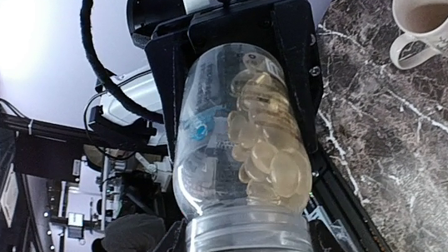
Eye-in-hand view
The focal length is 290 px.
Does the jar fall short of being as far from the camera as the mug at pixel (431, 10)?
1. yes
2. no
=> 1. yes
From the camera's view, the space between the mug and the jar lies on which side of the mug, right or left?
1. left
2. right
=> 1. left
If both were identical tools, which would look smaller to this wrist camera, the mug or the jar?
1. the mug
2. the jar
=> 1. the mug
Shifting the gripper to the camera's right: is that moving closer to the mug?
1. yes
2. no
=> 1. yes
